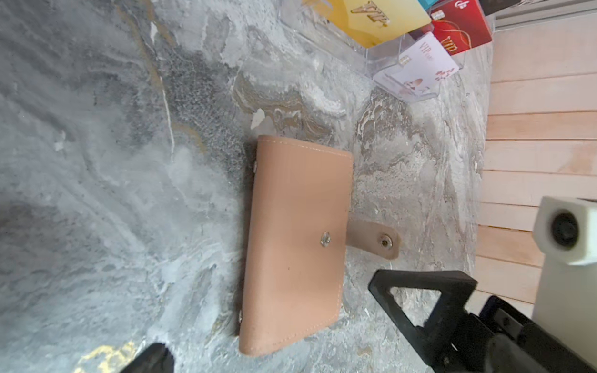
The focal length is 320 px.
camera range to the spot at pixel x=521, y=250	65.7 cm
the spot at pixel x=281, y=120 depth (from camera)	19.3 cm
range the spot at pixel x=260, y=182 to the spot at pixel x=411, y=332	15.1 cm
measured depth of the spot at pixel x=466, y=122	51.8 cm
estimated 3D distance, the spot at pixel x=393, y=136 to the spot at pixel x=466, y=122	28.9 cm
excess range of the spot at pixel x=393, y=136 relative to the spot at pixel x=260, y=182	14.1 cm
